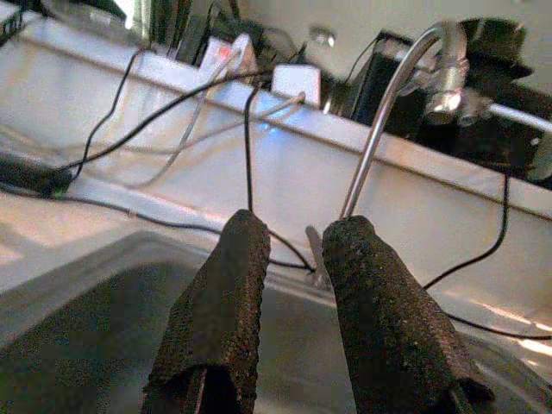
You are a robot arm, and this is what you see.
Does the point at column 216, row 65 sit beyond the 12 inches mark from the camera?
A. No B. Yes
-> B. Yes
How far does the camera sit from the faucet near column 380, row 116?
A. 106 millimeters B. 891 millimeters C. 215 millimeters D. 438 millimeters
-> D. 438 millimeters
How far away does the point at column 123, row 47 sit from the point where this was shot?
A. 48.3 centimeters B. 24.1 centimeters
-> A. 48.3 centimeters
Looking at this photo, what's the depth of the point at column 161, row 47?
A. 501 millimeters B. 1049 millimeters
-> A. 501 millimeters
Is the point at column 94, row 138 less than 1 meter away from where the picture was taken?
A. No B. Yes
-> B. Yes
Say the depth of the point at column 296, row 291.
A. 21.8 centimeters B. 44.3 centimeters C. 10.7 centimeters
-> B. 44.3 centimeters
